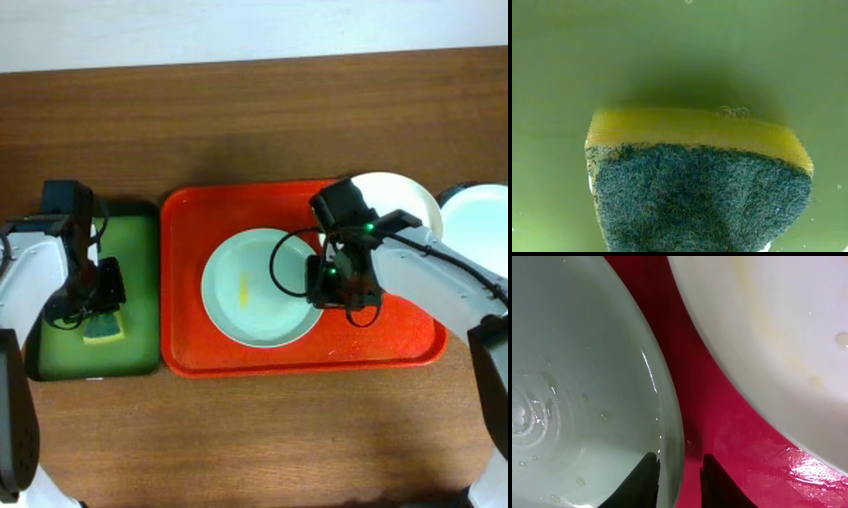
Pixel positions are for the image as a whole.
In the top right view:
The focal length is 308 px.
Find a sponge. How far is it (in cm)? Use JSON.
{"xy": [700, 184], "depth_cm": 7.1}
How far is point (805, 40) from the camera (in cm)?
8.0
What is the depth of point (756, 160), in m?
0.07
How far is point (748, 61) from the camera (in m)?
0.08
